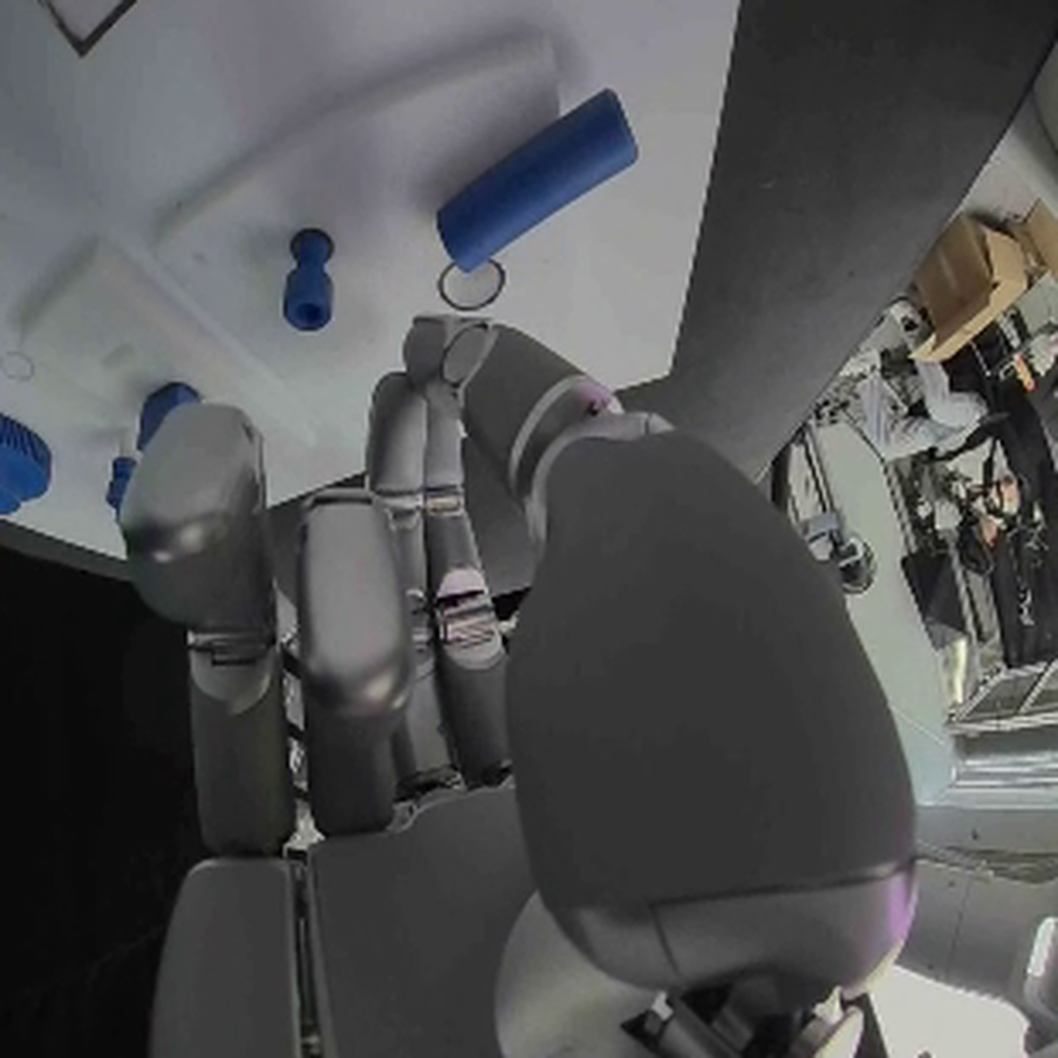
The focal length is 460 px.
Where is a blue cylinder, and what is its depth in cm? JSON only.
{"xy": [588, 141], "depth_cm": 9.3}
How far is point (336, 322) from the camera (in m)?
0.137
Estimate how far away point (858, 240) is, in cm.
16.9
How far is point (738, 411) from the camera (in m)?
0.311
